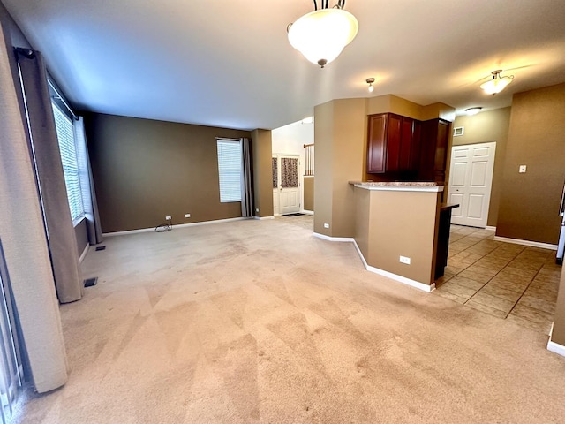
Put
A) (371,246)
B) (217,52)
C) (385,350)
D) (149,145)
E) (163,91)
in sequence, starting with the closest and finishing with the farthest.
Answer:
1. (385,350)
2. (217,52)
3. (371,246)
4. (163,91)
5. (149,145)

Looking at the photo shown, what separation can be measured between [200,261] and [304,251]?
5.51ft

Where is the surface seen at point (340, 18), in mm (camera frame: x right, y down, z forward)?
(374, -1254, 1487)

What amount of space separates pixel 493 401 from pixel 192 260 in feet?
11.4

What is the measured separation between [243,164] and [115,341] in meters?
5.42

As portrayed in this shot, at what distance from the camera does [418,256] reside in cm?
257

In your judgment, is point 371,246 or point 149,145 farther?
point 149,145

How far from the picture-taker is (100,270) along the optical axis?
10.6ft

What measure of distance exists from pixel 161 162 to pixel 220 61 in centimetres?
360

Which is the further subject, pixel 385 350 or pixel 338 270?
pixel 338 270

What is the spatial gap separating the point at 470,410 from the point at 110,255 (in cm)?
471

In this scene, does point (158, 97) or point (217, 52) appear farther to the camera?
point (158, 97)

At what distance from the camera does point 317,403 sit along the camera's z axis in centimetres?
131

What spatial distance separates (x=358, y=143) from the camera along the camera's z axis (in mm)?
4246

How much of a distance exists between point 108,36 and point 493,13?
3566mm

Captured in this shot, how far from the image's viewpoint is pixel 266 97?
159 inches

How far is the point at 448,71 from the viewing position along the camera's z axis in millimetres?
3184

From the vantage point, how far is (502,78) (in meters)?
3.30

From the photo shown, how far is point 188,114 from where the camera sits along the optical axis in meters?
4.98

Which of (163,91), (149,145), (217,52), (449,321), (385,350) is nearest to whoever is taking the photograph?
(385,350)

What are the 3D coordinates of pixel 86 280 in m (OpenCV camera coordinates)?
(-2.49, 0.87, 2.93)

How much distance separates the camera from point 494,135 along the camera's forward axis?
523 centimetres

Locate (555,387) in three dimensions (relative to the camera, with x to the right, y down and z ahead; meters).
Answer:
(1.65, 1.06, 1.39)
